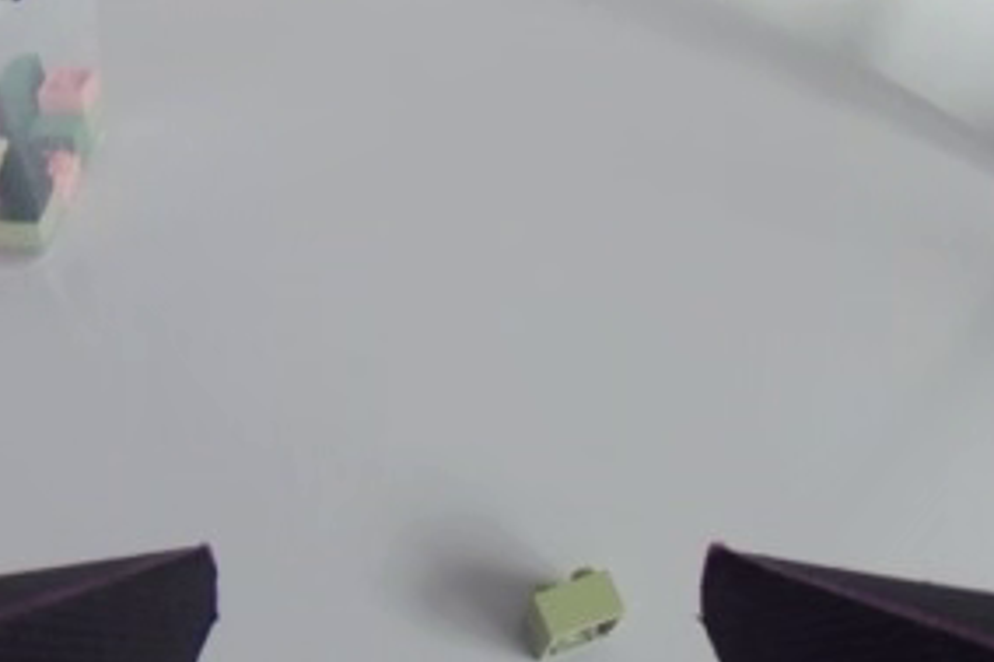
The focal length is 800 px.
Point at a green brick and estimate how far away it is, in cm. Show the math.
Location: (575, 607)
Endpoints: (529, 632), (615, 593)
Span in pixels = sqrt((615 - 529)^2 + (632 - 593)^2) = 94 px
Actual span ≈ 3.5 cm
Depth = focal length * actual span / span in pixels = 800 * 3.5 / 94 = 29.8 cm
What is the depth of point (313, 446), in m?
0.35
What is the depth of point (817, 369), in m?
0.40
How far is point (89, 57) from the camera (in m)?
0.42
